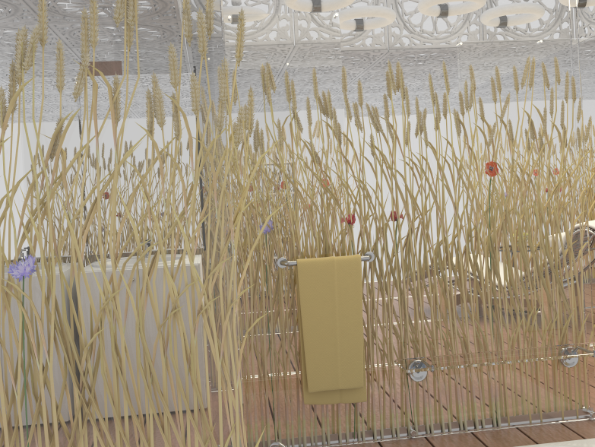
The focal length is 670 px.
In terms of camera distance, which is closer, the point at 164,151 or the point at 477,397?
the point at 164,151

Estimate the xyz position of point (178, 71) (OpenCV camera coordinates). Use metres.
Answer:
(-0.30, -0.38, 1.69)

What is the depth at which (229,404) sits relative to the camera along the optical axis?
1737 millimetres

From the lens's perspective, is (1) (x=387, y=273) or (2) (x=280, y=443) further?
(1) (x=387, y=273)

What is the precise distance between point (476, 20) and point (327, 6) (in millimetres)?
696

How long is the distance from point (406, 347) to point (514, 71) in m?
1.36

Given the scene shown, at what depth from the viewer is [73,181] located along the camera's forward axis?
5.46ft

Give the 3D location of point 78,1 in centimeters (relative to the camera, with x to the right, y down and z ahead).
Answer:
(-54, -55, 165)

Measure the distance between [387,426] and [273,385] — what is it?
1.83 ft

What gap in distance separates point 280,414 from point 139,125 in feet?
5.79

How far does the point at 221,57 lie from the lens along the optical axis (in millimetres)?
1697

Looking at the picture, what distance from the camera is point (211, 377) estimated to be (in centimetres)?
173

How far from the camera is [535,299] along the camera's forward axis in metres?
3.15

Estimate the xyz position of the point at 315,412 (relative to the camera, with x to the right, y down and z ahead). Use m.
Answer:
(0.08, 0.84, 3.05)

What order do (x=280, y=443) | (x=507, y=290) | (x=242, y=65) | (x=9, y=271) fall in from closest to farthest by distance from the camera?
1. (x=9, y=271)
2. (x=280, y=443)
3. (x=242, y=65)
4. (x=507, y=290)

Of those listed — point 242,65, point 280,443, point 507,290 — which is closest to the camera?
point 280,443

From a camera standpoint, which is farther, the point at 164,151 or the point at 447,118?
the point at 447,118

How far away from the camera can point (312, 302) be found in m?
2.94

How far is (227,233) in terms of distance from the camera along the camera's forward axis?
172 cm

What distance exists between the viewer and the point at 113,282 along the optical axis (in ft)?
5.54

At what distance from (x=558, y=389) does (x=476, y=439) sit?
0.47m

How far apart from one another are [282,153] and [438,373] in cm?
123

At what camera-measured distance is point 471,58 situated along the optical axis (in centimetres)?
307
